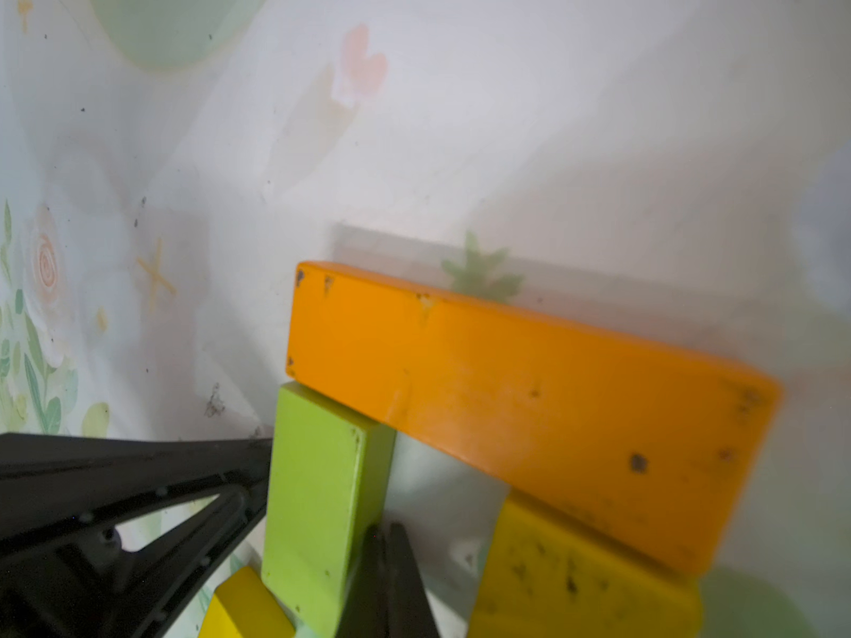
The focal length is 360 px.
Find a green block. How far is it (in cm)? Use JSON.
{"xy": [331, 446], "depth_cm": 8.6}
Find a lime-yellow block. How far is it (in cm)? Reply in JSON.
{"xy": [246, 614], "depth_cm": 12.4}
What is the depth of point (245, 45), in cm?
10.6
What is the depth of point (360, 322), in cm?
7.8
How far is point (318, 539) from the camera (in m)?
0.092
